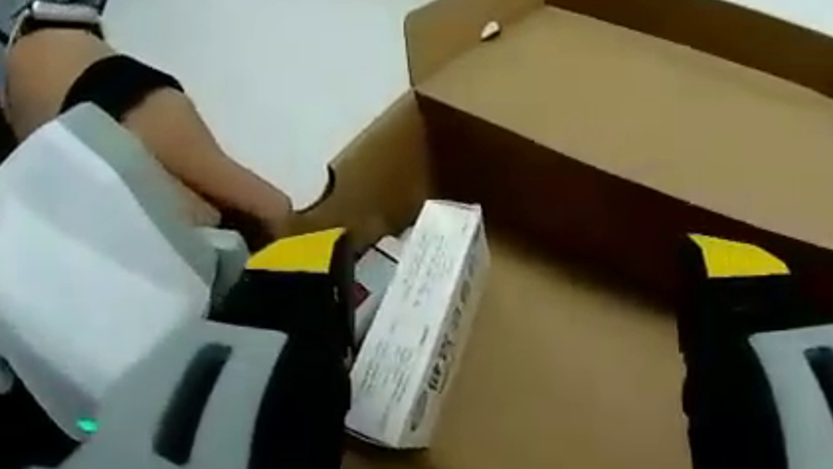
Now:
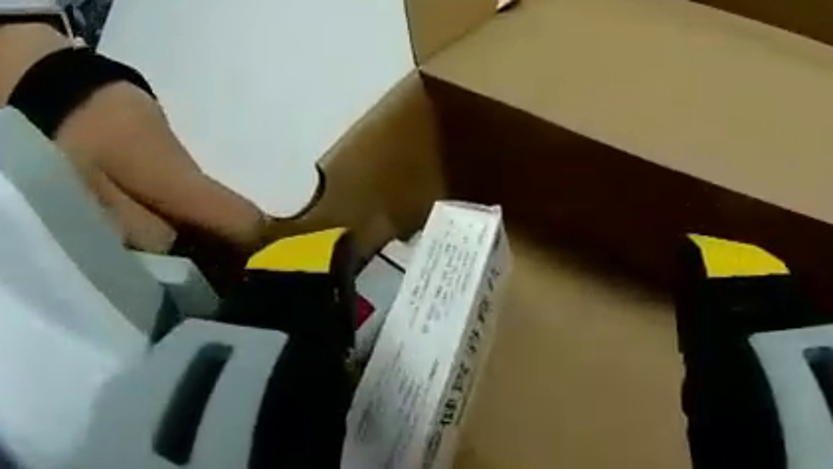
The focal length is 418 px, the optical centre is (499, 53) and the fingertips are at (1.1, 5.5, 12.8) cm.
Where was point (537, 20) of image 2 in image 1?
[518, 49]
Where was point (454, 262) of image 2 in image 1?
[441, 249]
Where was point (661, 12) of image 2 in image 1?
[631, 46]
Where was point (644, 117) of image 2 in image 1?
[606, 137]
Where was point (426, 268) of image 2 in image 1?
[417, 254]
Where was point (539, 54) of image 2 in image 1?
[522, 82]
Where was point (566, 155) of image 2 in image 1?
[539, 165]
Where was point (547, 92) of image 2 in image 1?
[529, 114]
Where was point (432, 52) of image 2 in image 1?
[425, 74]
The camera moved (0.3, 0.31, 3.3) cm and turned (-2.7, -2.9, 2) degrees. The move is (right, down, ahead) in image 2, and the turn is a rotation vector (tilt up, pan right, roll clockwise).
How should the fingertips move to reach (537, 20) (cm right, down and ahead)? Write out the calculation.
Same point in image 1: (518, 49)
Lens distortion: small
Corrected for the turn = (518, 49) rotated by (2.7, 2.9, -2) degrees = (539, 28)
Parallax in y = 28 - 20 = 8 px, too small to triangulate
Depth ≈ 21.9 cm
Right of the camera = (x - centre x) · depth / focal length = (537 - 499) · 21.9 / 418 = 2.0 cm
Down from the camera = (y - centre y) · depth / focal length = (20 - 53) · 21.9 / 418 = -1.7 cm
Offset = (right, down, depth) - fingertips = (2.0, -1.7, 21.9) - (1.1, 5.5, 12.8) = (0.9, -7.2, 9.1) cm
Would the fingertips close on that exact spot? no
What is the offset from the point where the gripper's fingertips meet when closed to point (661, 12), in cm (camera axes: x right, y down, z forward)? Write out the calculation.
Same point in image 1: (631, 46)
Lens distortion: too large to triangulate
Depth ≈ 23.0 cm
Right of the camera ≈ 9.5 cm
Down from the camera ≈ -2.4 cm
Offset = (right, down, depth) - fingertips = (9.5, -2.4, 23.0) - (1.1, 5.5, 12.8) = (8.4, -7.9, 10.2) cm
Would the fingertips close on that exact spot? no
